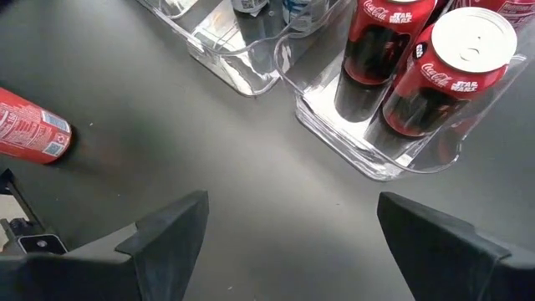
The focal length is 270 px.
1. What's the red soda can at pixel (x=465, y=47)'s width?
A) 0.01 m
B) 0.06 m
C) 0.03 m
B)
